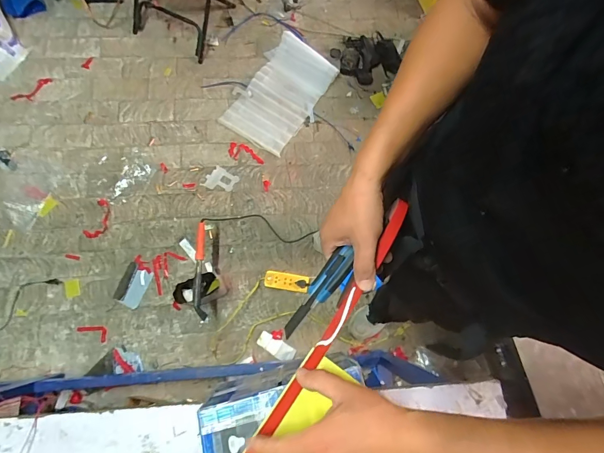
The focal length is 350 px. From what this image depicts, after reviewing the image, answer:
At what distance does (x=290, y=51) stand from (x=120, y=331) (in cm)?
133.3

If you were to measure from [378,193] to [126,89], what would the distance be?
5.156ft

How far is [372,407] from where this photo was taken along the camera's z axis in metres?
0.373

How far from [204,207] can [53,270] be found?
0.607 metres

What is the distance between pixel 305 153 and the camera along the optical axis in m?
1.484

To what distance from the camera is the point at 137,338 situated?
4.380ft

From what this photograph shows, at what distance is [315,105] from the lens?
153.0 centimetres

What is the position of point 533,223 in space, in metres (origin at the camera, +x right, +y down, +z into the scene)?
(0.187, -0.002, 0.278)

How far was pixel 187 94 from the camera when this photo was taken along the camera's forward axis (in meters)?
1.568

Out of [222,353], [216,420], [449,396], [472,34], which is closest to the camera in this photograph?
[472,34]

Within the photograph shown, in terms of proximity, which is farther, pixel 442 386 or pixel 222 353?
pixel 222 353

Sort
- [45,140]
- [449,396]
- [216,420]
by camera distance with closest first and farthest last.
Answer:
[216,420] → [449,396] → [45,140]

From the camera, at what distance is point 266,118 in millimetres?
1537

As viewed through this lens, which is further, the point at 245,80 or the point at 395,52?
the point at 245,80

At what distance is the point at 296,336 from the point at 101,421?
76.4cm

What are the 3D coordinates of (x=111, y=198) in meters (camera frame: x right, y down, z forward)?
(-0.760, -0.114, 1.433)

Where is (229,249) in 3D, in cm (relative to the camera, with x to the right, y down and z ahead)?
(-28.2, 8.9, 140.9)

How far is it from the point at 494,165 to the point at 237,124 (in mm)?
1350

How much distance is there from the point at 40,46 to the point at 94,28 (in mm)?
263

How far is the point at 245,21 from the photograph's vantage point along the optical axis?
166.7 cm

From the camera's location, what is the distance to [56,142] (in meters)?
1.521

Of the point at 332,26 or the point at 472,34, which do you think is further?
the point at 332,26

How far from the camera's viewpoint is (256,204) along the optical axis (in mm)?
1450
